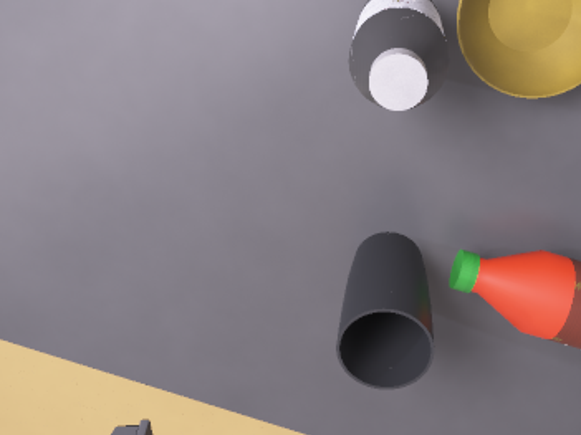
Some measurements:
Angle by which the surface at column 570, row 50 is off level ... 46°
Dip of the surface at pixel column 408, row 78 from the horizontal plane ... 0°
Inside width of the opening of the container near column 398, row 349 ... 2.3 inches
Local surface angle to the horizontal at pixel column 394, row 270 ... 88°
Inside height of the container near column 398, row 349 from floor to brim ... 4.2 inches
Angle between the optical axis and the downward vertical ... 28°
